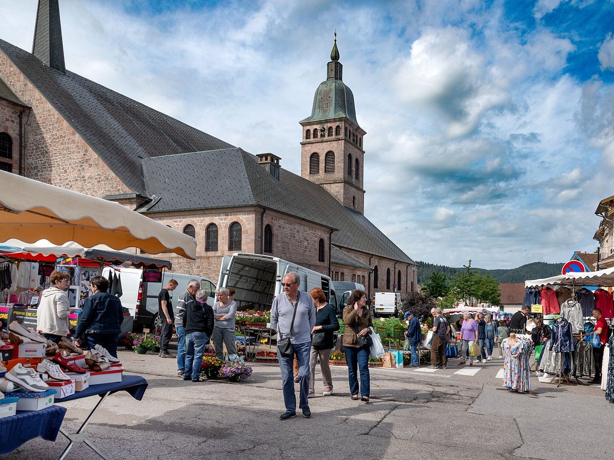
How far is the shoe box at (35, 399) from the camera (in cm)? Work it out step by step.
Endpoints: (8, 395), (56, 391)
Actual size ~ 34.5 cm
Apparent size = sqrt((56 - 8)**2 + (395 - 391)**2) = 48 px
Focal length ~ 560 px
Depth = focal length * actual size / apparent size = 560 * 34.5 / 48 = 402.5 cm
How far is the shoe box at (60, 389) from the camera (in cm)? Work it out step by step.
Endpoints: (48, 385), (75, 383)
Actual size ~ 21.2 cm
Apparent size = sqrt((75 - 48)**2 + (385 - 383)**2) = 27 px
Depth = focal length * actual size / apparent size = 560 * 21.2 / 27 = 439.7 cm
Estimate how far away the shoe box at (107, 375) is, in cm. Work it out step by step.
Endpoints: (89, 375), (122, 371)
Actual size ~ 30.2 cm
Apparent size = sqrt((122 - 89)**2 + (375 - 371)**2) = 33 px
Depth = focal length * actual size / apparent size = 560 * 30.2 / 33 = 512.5 cm
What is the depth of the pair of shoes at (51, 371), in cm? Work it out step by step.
Endpoints: (40, 362), (68, 380)
Actual size ~ 26.8 cm
Apparent size = sqrt((68 - 40)**2 + (380 - 362)**2) = 33 px
Depth = focal length * actual size / apparent size = 560 * 26.8 / 33 = 454.8 cm
